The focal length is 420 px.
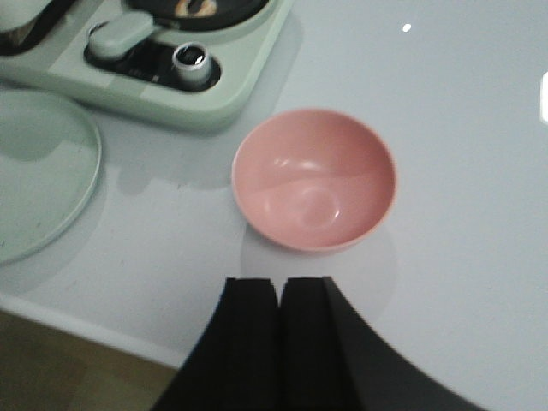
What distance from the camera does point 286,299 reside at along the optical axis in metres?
0.103

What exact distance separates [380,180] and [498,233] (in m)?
0.121

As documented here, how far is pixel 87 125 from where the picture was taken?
0.415 meters

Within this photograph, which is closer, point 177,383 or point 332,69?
point 177,383

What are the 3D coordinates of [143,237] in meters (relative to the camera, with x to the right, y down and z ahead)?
(-0.114, 0.037, 0.375)

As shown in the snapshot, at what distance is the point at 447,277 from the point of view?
360mm

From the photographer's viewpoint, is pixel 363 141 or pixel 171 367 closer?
pixel 171 367

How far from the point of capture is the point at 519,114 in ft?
1.488

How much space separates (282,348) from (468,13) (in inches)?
22.51

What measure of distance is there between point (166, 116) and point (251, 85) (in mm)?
87

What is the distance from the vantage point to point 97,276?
0.357 m

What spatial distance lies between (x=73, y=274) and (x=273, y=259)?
0.169 m

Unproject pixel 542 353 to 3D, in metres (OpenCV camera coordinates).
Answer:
(0.211, 0.123, 0.330)

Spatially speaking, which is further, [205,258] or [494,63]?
[494,63]

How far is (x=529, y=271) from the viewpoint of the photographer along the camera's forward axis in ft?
1.195

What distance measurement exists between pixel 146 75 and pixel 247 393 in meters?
0.366

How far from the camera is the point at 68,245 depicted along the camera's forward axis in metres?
0.370

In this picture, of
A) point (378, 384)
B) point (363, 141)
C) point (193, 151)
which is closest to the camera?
point (378, 384)

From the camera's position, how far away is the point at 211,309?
346mm

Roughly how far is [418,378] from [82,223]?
36.4cm

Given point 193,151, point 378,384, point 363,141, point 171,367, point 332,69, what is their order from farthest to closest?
1. point 332,69
2. point 193,151
3. point 363,141
4. point 171,367
5. point 378,384

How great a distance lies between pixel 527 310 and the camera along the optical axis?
1.140 feet

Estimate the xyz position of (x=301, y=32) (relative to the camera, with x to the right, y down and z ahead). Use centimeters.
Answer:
(3.7, -19.8, 51.5)
